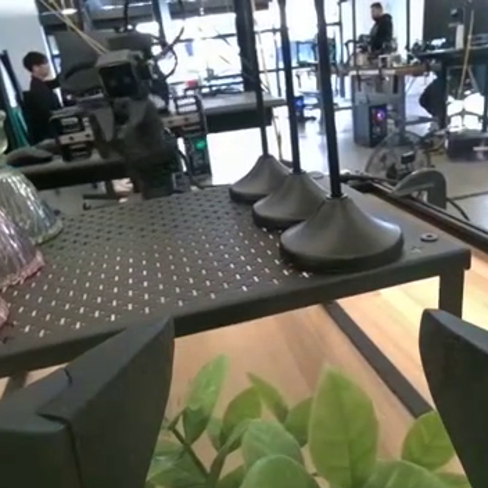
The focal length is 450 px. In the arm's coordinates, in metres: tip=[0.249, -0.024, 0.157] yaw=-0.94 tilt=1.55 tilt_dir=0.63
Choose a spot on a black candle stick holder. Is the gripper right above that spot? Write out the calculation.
Black candle stick holder: at (343, 241)
Going straight down, the gripper lands: below the picture
Offset right in the picture ≈ 0.029 m
Offset up in the picture ≈ 0.123 m
Picture right, in the arm's axes = (cos(yaw), sin(yaw)) = (cos(-0.94), sin(-0.94)) = (0.590, -0.808)
Picture up, in the arm's axes = (-sin(yaw), cos(yaw)) = (0.808, 0.590)
Move = offset right * picture right + offset up * picture up = 0.029 * (0.590, -0.808) + 0.123 * (0.808, 0.590) = (0.116, 0.049) m
Goal = tip + move = (0.249, -0.024) + (0.116, 0.049) = (0.365, 0.025) m
Distance to move = sqrt(0.116^2 + 0.049^2) = 0.126 m
Lined up (within 0.02 m)? 0.126 >= 0.02, so no
